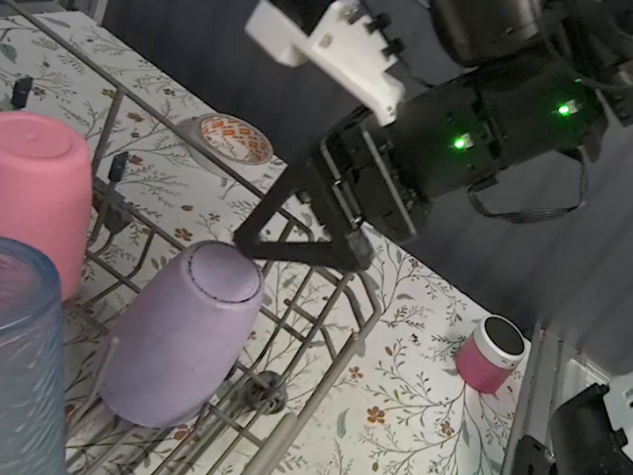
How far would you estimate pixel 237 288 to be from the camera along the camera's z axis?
0.396 m

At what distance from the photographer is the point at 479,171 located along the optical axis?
0.322m

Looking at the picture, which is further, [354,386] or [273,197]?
[354,386]

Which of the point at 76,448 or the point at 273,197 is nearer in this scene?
the point at 273,197

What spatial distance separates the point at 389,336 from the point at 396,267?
117 mm

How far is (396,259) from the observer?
75.7cm

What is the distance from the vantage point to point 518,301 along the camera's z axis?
2.576 feet

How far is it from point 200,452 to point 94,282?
0.550ft

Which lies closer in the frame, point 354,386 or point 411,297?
point 354,386

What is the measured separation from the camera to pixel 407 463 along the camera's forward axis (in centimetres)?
53.6

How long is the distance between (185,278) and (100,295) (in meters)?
0.179

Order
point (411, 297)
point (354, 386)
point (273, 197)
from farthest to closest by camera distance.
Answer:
1. point (411, 297)
2. point (354, 386)
3. point (273, 197)

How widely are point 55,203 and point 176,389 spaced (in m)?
0.128

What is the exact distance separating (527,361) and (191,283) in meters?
0.482

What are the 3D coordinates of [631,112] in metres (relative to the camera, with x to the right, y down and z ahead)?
(0.161, -0.061, 0.273)

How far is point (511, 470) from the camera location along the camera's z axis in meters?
0.563

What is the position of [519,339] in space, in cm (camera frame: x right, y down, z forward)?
(22.8, 10.9, 63.9)

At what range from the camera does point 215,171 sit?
73.1 cm

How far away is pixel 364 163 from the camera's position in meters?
0.315

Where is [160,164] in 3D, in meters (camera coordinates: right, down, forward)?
(-0.152, -0.072, 0.706)

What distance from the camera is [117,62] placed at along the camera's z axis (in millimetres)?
811

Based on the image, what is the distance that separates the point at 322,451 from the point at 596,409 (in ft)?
0.762

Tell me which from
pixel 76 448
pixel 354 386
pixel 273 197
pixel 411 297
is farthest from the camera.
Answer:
pixel 411 297
